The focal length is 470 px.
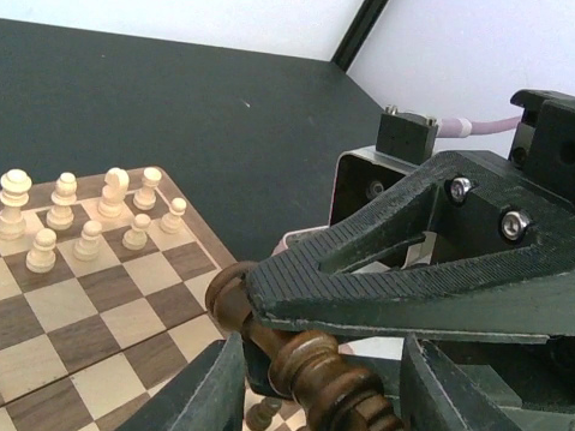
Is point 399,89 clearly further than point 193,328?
Yes

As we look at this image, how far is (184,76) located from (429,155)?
0.476 meters

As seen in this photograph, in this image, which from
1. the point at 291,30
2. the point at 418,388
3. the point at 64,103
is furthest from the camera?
the point at 291,30

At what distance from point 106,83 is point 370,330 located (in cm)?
49.5

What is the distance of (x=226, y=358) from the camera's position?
0.083 metres

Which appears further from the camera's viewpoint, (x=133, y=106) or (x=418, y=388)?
(x=133, y=106)

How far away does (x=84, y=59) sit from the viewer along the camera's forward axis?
52.6 cm

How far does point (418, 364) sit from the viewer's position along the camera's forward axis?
0.079 metres

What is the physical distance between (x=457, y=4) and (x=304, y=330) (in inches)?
31.76

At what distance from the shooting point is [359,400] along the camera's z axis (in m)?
0.087

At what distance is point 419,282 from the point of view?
0.096 m

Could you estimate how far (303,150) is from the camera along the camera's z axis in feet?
1.947

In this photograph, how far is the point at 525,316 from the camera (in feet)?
0.305

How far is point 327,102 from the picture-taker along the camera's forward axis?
0.735 meters

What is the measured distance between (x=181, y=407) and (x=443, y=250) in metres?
0.091

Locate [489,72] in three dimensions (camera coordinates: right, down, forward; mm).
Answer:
(325, -231, 730)

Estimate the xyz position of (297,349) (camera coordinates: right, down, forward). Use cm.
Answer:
(0.2, 2.6, 9.3)

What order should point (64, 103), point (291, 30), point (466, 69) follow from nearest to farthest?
point (64, 103) < point (466, 69) < point (291, 30)

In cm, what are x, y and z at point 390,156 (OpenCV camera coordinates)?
(4.2, -2.4, 18.9)

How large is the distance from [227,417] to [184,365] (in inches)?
8.80

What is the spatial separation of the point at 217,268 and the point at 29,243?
4.89 inches

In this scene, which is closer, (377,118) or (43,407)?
(43,407)

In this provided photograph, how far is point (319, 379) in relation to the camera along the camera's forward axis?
0.292 ft
